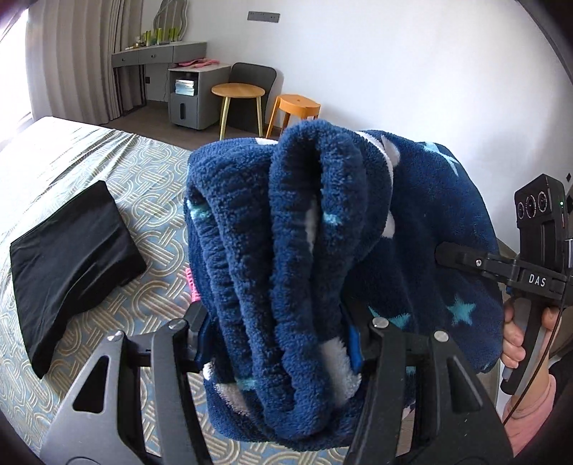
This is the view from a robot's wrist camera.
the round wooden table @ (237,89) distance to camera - 133 centimeters
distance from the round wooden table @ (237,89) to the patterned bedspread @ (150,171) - 129 centimeters
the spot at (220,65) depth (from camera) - 131 centimeters
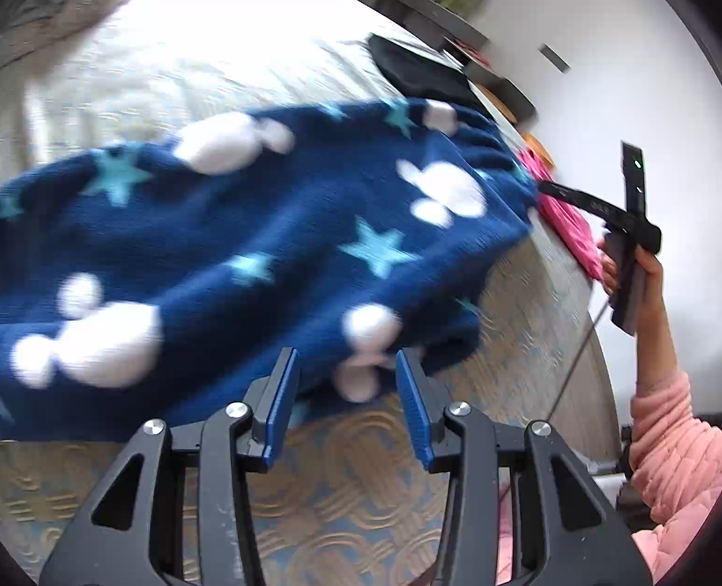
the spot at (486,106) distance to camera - 58 centimeters
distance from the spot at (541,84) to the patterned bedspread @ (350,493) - 230 centimeters
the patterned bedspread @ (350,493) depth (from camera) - 14 centimeters
